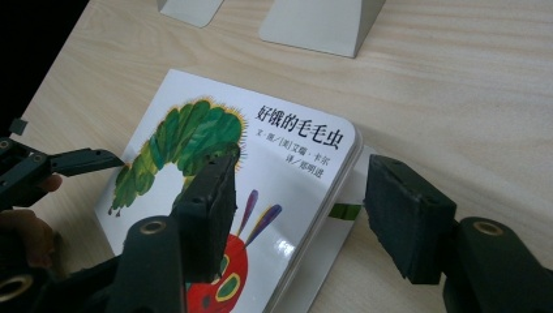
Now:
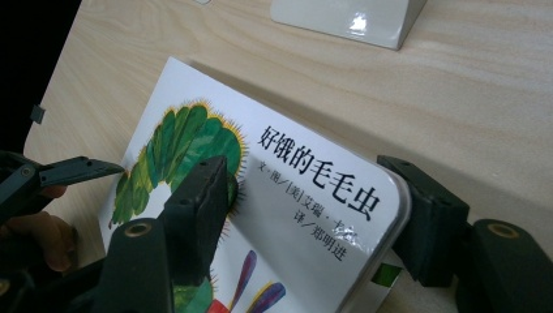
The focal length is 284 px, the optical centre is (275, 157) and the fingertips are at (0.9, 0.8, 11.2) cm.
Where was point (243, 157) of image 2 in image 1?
[243, 129]
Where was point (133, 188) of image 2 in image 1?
[136, 175]
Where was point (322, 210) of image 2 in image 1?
[306, 150]
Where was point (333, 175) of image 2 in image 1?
[312, 127]
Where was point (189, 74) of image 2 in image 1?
[191, 80]
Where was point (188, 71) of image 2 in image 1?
[189, 77]
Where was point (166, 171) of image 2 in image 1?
[171, 154]
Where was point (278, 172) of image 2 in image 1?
[272, 134]
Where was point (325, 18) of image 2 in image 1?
[302, 37]
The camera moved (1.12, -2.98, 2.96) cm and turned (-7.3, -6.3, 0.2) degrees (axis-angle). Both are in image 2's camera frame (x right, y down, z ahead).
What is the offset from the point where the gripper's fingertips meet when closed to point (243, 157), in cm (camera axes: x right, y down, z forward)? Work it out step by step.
In image 1: (243, 129)
Lens distortion: small
Without the rotation = (243, 129) rotated by (7.3, 6.3, -0.2) degrees = (274, 92)
Disparity in y = 92 − 157 = -65 px
Pixels from centre = 92 − 157 = -65 px
Depth = (focal length × move down − pixels from centre × move ahead) ÷ disparity = (284 × (-2.98) − (-65) × 2.96) ÷ (-65) = (-846.32 − (-192.4)) ÷ (-65) = -653.92 ÷ (-65) = 10.1 cm
Right of the camera = (x − centre x) × depth ÷ focal length = (243 − 275) × 10.1 ÷ 284 = -1.1 cm
Down from the camera = (y − centre y) × depth ÷ focal length = (157 − 157) × 10.1 ÷ 284 = 0.0 cm
Offset = (right, down, depth) − fingertips = (-1.1, 0.0, 10.1) − (0.9, 0.8, 11.2) = (-2.0, -0.8, -1.1) cm
If I closed now, would that point be between the fingertips? maybe
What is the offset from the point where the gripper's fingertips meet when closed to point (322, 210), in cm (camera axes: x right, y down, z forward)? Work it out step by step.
In image 1: (306, 150)
Lens distortion: small
Without the rotation = (306, 150) rotated by (7.3, 6.3, -0.2) degrees = (339, 113)
Disparity in y = 113 − 210 = -97 px
Pixels from centre = 113 − 157 = -44 px
Depth = (focal length × move down − pixels from centre × move ahead) ÷ disparity = (284 × (-2.98) − (-44) × 2.96) ÷ (-97) = (-846.32 − (-130.24)) ÷ (-97) = -716.08 ÷ (-97) = 7.4 cm
Right of the camera = (x − centre x) × depth ÷ focal length = (322 − 275) × 7.4 ÷ 284 = 1.2 cm
Down from the camera = (y − centre y) × depth ÷ focal length = (210 − 157) × 7.4 ÷ 284 = 1.4 cm
Offset = (right, down, depth) − fingertips = (1.2, 1.4, 7.4) − (0.9, 0.8, 11.2) = (0.3, 0.6, -3.8) cm
If I closed now, would that point be between the fingertips? maybe
